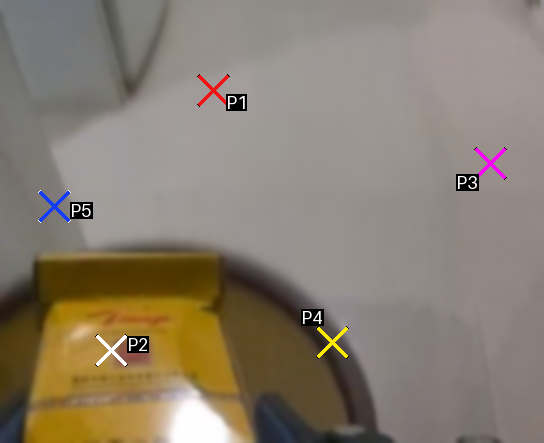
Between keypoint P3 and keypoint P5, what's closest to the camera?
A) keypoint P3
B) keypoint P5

B

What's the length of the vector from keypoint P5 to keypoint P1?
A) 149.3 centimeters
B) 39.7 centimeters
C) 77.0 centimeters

C

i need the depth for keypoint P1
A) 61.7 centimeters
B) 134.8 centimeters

B

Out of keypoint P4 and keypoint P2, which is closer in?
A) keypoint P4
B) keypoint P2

B

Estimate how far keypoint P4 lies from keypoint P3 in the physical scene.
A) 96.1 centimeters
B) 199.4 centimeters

A

